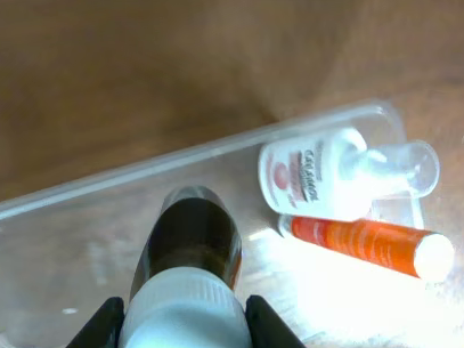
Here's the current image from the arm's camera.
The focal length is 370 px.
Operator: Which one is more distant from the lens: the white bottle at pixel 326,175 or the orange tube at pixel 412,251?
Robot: white bottle
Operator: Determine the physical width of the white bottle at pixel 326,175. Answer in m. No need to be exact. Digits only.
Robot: 0.06
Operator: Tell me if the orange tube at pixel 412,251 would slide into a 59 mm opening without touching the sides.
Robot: Yes.
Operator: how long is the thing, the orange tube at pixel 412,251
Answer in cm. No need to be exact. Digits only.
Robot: 10
